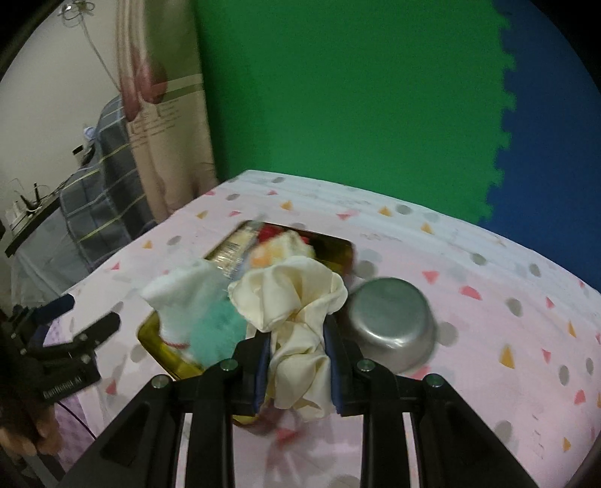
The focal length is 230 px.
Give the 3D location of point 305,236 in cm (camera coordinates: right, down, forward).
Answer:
(1.2, -2.8, 29.9)

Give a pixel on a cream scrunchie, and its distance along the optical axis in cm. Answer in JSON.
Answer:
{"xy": [293, 297], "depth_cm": 10.4}

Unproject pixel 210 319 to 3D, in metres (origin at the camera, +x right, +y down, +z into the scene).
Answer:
(-0.084, 0.059, 0.208)

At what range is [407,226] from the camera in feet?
1.184

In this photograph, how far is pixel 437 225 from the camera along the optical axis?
35.4 centimetres

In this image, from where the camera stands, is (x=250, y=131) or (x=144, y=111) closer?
(x=144, y=111)

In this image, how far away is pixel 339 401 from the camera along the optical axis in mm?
66

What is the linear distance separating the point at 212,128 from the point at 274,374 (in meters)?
0.809

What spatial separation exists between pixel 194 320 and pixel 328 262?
185mm

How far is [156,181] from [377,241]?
0.569 meters

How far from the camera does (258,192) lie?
1.709ft

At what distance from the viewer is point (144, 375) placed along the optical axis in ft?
0.701

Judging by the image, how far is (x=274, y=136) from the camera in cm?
54.6

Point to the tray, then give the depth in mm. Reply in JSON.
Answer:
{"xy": [150, 334], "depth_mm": 225}

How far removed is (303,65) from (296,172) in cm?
27.9

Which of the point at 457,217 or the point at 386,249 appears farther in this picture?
the point at 457,217

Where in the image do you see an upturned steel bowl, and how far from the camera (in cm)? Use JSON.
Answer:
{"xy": [391, 319], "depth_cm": 20.2}

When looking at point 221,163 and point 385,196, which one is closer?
point 385,196

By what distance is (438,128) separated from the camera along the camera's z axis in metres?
0.304

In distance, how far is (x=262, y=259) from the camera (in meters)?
0.231
